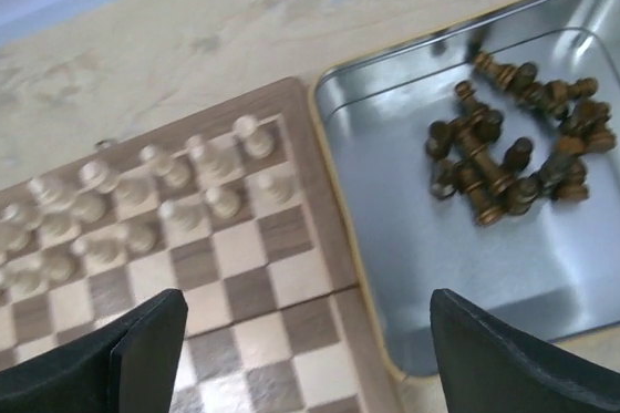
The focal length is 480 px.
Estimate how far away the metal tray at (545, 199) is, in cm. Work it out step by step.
Physical size ≈ 18.8 cm
Edges: (490, 14), (585, 330)
Size in the image = √((585 - 490)² + (330 - 14)²) = 330 px
Distance from the camera = focal length × physical size / size in the image = 480 × 18.8 / 330 = 27.3 cm
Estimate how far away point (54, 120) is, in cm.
37.8
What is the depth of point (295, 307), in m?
0.29
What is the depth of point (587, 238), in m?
0.28
